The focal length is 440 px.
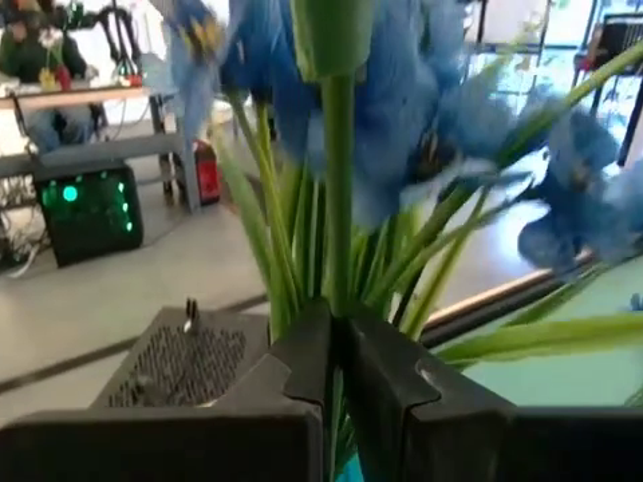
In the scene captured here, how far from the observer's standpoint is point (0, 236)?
227.9 centimetres

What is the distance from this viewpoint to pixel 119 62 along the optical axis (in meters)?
2.624

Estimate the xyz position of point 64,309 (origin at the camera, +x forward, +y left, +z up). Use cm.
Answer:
(189.2, 116.5, -31.3)

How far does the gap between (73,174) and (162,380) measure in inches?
71.80

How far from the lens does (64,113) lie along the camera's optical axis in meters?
2.403

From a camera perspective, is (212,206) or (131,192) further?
(212,206)

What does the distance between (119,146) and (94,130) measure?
0.274m

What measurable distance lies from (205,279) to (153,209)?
1.026m

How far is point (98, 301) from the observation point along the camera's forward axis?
76.54 inches

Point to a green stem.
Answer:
(330, 201)

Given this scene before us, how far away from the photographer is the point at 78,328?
5.808 feet

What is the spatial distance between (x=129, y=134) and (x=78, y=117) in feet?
0.963

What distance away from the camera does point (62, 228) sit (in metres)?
2.200

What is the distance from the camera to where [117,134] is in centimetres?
260.8

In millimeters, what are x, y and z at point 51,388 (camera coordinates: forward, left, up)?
(1457, 950, -521)

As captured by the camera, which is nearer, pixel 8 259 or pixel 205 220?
pixel 8 259

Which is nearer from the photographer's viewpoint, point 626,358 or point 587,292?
point 626,358

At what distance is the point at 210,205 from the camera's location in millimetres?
2985
